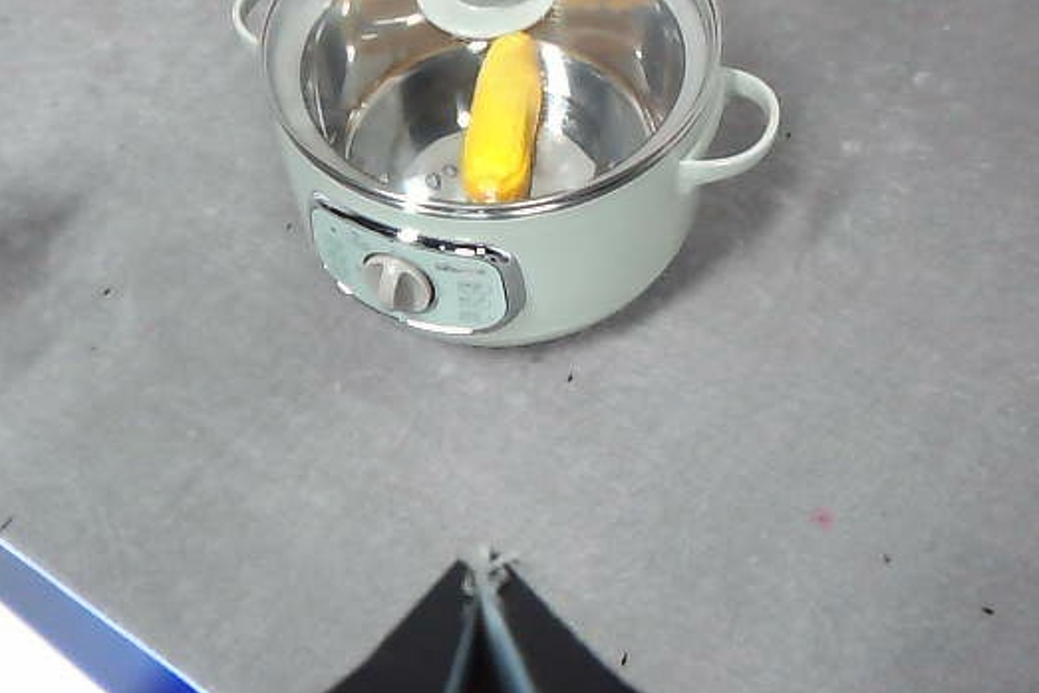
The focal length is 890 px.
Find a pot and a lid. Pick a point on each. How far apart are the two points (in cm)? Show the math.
Pot: pixel (382, 24), depth ≈ 53.8 cm
Lid: pixel (374, 84), depth ≈ 55.2 cm
Gap across the image ≈ 3.1 cm
Depth gap = 55.2 - 53.8 = 1.4 cm
Straight-line distance = √(gap across the image² + depth gap²) = √(3.1² + 1.4²) = 3.4 cm
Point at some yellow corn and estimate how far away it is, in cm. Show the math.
Position in the image: (501, 132)
Opposite edges: (472, 113), (536, 122)
Size in pixels = √((536 - 472)² + (122 - 113)²) = 65 px
Real size ≈ 3.7 cm
Depth = focal length · real size / size in pixels = 890 · 3.7 / 65 = 50.7 cm
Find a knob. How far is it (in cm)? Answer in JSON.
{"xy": [404, 290], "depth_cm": 47.2}
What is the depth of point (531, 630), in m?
0.105
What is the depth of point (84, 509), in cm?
50.7
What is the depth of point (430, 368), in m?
0.540
